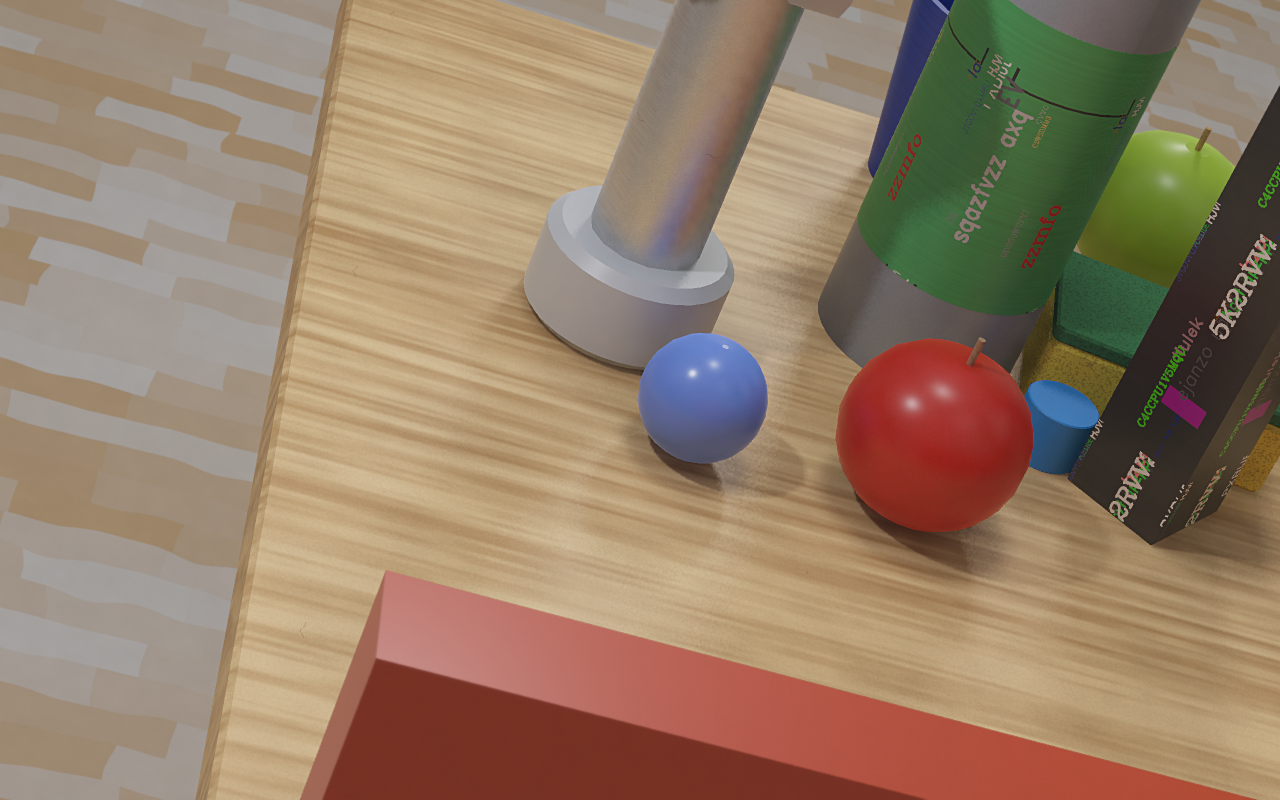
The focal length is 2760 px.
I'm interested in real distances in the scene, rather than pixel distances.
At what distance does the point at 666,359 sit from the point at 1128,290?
0.749 feet

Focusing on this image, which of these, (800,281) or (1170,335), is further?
(800,281)

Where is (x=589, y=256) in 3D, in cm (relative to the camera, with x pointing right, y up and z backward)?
(-1.7, 4.8, -92.8)

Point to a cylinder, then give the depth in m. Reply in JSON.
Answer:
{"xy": [1058, 425], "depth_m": 0.972}

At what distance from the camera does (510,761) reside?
0.40 m

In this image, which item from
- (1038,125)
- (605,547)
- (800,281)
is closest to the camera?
(605,547)

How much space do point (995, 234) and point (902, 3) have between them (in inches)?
91.09

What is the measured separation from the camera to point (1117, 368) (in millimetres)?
1002

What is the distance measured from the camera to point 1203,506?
984mm

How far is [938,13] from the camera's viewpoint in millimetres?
1066

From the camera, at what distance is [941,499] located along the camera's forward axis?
894mm

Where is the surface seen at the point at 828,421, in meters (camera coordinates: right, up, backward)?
(0.066, -0.007, -0.962)

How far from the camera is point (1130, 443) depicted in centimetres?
96.3

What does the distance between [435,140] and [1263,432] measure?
0.32 metres

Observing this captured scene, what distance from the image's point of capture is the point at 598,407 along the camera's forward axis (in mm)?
921

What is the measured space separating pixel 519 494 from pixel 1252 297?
255 mm

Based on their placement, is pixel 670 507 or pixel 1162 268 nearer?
pixel 670 507

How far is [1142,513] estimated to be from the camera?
0.97 metres
